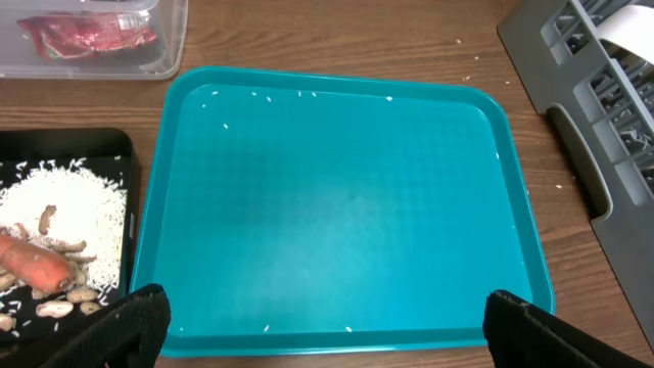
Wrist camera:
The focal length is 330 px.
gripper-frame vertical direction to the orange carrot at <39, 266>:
Down.
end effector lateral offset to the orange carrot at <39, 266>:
Left: 23.3 cm.
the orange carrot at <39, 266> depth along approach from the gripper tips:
13.9 cm.
